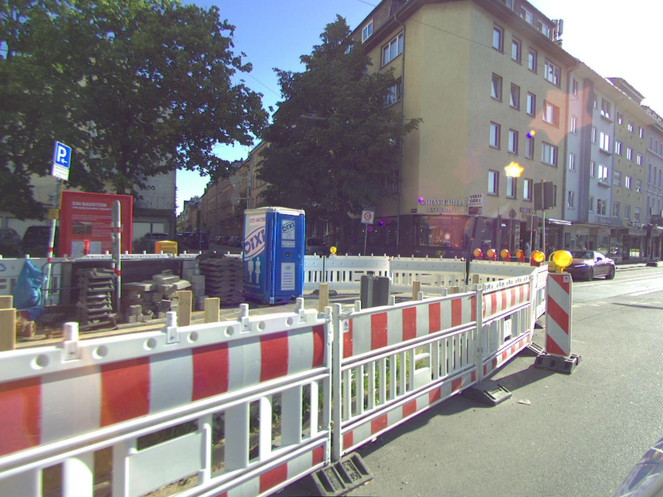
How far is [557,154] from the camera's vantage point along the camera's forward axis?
96.1 ft

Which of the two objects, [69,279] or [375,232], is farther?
[375,232]

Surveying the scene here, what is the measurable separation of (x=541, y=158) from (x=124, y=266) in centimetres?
2707

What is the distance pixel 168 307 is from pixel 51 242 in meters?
2.61

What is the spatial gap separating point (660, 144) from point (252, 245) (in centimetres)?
5434

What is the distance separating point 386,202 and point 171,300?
64.1 feet

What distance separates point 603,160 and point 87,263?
128 ft

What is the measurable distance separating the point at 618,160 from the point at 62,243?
140 ft

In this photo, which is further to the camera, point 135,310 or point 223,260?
point 223,260

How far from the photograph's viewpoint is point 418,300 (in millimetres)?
10727

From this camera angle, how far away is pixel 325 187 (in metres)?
22.1

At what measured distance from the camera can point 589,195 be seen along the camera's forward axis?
106ft

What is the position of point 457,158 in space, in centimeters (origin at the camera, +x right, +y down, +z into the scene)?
(684, -469, 2218)

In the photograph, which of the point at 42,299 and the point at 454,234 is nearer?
the point at 42,299

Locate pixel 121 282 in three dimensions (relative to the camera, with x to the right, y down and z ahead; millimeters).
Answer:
(-4297, 664, 8443)

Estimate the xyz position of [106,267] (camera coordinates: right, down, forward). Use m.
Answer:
(-4.28, 0.35, 7.85)

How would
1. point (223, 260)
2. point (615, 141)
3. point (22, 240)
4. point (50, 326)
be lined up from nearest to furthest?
point (50, 326) < point (223, 260) < point (22, 240) < point (615, 141)

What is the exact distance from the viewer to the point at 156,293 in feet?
26.4

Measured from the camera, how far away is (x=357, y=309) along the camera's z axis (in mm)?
9261

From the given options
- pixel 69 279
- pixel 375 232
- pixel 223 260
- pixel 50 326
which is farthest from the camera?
pixel 375 232

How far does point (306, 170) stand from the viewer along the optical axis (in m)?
21.3

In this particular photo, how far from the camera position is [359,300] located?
10.8 meters

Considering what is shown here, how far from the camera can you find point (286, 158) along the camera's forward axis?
21.2 meters
